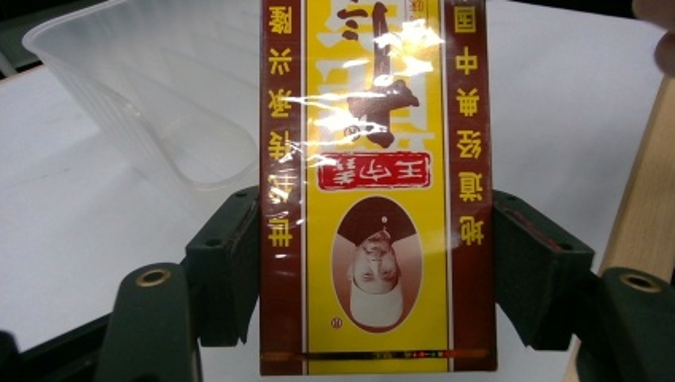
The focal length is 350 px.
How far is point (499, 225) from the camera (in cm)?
7.8
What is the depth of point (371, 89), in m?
0.079
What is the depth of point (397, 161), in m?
0.079
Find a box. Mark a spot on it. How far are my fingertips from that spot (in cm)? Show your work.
Where the fingertips would meet: pixel (368, 210), depth ≈ 11.2 cm
Box: pixel (378, 298), depth ≈ 7.8 cm
Forward = object depth − fingertip depth = 7.8 − 11.2 = -3.4 cm
Right of the fingertips ≈ -0.1 cm
Down from the fingertips ≈ 1.8 cm
Distance = √(forward² + right² + down²) = √((-3.4)² + (-0.1)² + 1.8²) = 3.8 cm
